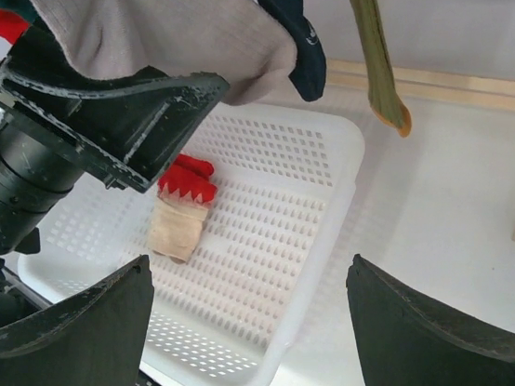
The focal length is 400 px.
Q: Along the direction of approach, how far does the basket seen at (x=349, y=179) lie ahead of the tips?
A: 15.0 centimetres
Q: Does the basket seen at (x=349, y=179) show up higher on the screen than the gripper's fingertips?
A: Yes
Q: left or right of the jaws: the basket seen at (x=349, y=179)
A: Right
